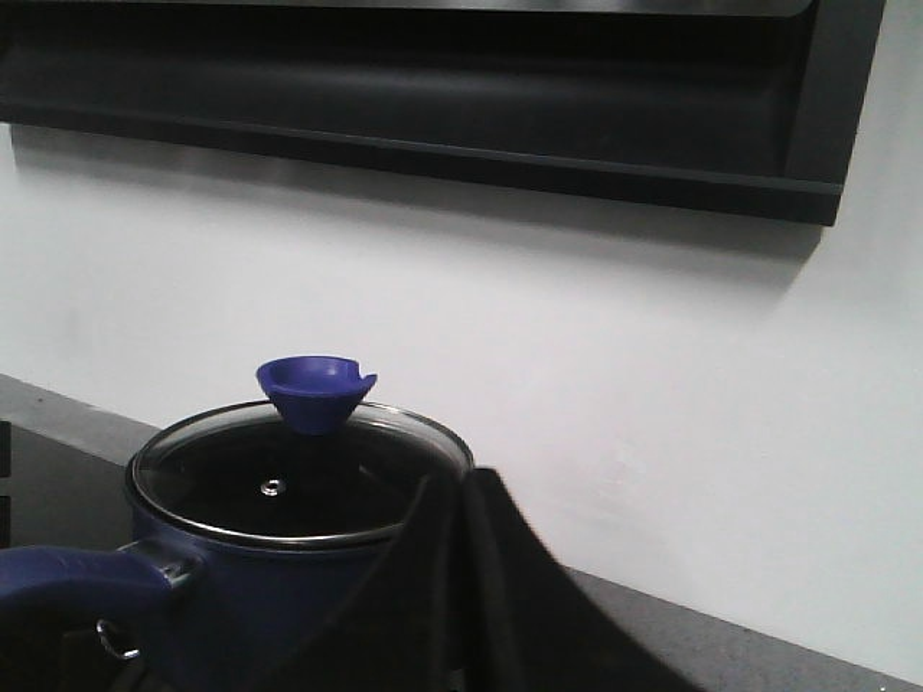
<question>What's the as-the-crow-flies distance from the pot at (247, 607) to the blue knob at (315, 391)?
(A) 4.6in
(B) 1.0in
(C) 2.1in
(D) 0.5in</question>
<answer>A</answer>
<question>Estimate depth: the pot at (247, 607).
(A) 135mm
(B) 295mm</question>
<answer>B</answer>
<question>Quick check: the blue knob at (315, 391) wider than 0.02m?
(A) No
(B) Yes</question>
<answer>B</answer>
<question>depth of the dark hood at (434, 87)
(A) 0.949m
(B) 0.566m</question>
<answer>B</answer>
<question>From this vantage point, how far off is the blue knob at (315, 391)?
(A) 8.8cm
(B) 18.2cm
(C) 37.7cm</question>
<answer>C</answer>
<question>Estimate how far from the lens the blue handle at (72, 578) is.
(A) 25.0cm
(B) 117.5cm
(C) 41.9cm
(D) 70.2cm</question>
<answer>A</answer>
